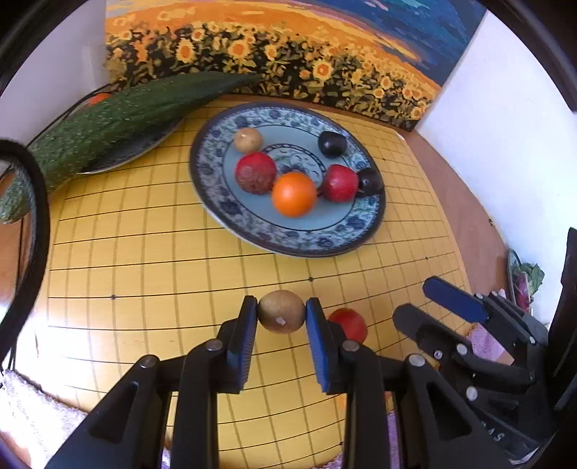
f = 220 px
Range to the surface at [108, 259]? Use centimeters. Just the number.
12.3
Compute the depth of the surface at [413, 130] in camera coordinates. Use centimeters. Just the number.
33.6
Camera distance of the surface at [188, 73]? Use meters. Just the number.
0.156
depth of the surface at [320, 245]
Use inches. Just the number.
6.1
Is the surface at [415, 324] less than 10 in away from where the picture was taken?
yes
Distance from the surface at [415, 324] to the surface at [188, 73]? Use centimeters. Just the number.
28.1
